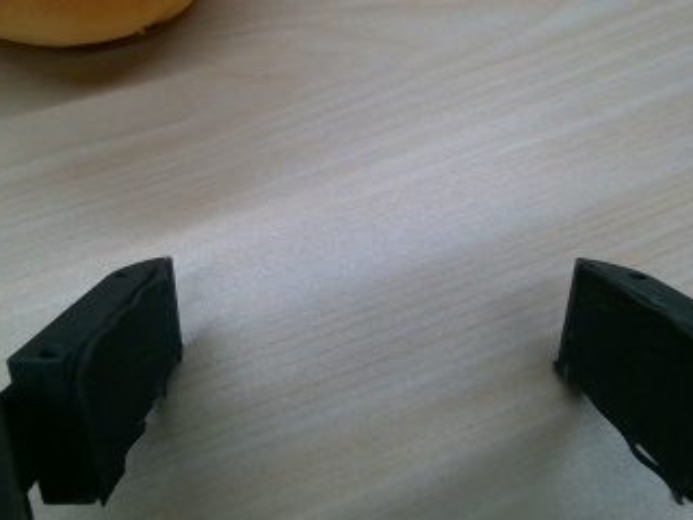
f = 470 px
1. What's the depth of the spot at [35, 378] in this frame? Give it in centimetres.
~5.8 cm
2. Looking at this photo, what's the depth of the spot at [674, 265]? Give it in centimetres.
~11.6 cm
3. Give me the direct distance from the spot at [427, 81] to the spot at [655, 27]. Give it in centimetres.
~8.0 cm
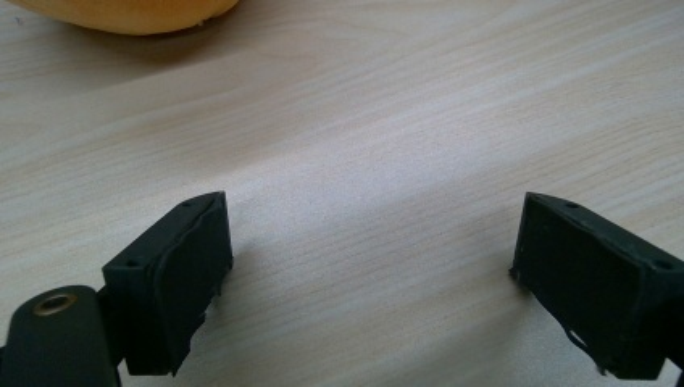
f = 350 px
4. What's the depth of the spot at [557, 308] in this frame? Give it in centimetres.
~7.7 cm
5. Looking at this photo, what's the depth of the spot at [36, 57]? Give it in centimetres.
~14.4 cm
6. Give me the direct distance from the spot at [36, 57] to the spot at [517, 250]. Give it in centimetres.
~19.6 cm
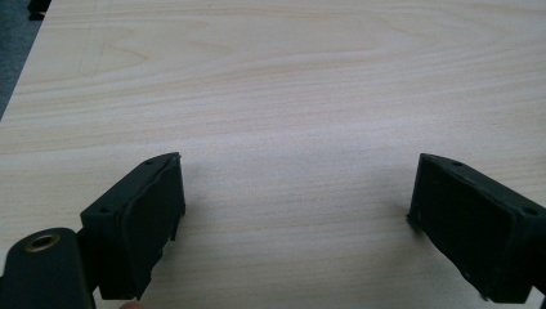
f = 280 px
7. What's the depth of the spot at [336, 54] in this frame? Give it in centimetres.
~14.0 cm
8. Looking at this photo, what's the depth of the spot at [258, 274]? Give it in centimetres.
~9.4 cm
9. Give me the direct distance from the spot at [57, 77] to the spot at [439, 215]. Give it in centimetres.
~17.1 cm
